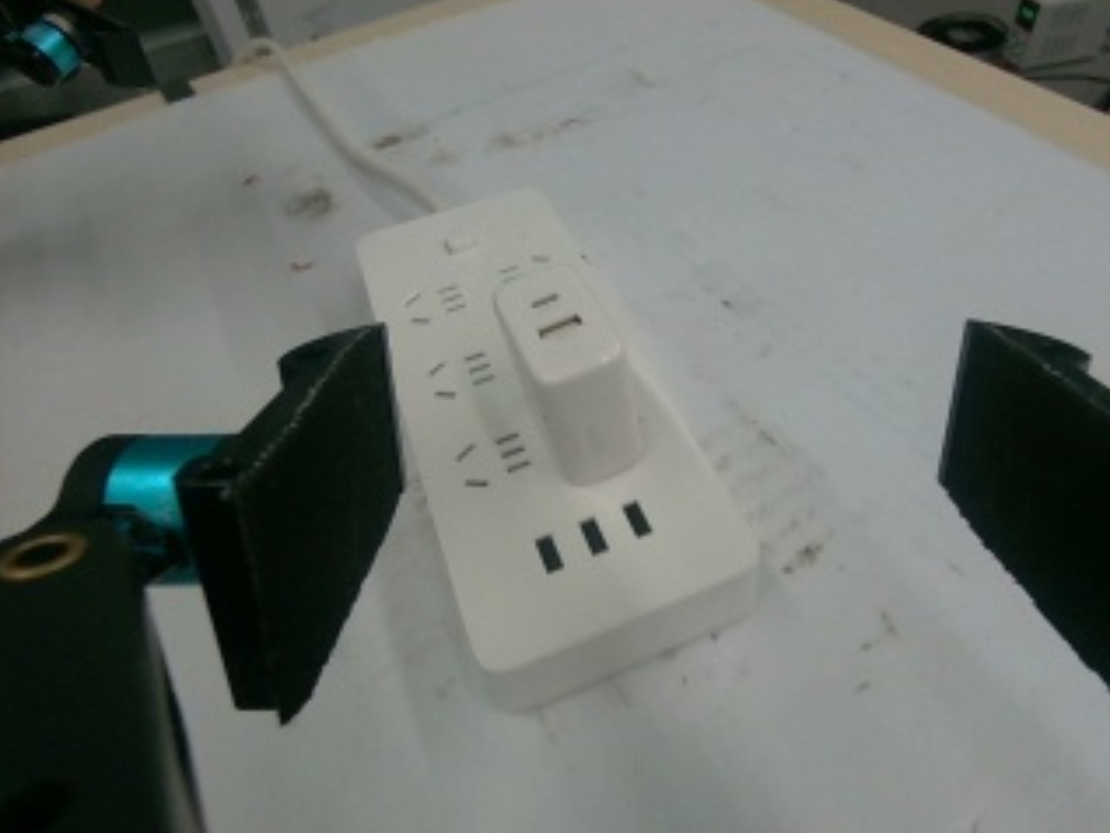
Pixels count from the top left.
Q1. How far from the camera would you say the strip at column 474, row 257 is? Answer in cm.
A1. It's roughly 31.8 centimeters from the lens.

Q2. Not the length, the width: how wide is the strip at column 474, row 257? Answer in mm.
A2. 85 millimeters or so.

